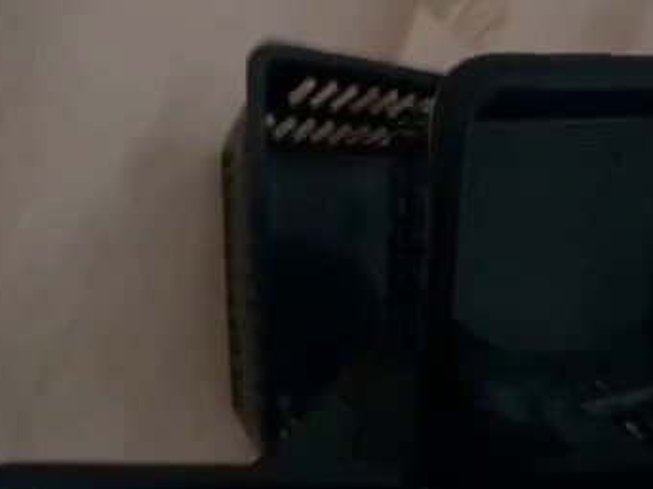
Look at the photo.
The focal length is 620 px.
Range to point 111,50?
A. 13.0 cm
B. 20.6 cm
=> B
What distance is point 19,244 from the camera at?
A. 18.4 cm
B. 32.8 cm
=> A
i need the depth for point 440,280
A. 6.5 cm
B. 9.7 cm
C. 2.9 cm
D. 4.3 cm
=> B
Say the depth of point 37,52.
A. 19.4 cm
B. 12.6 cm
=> A
